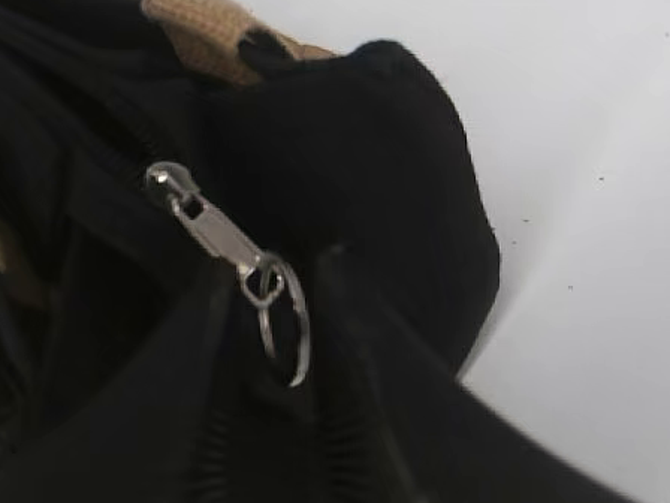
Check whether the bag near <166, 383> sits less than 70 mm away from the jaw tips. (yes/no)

yes

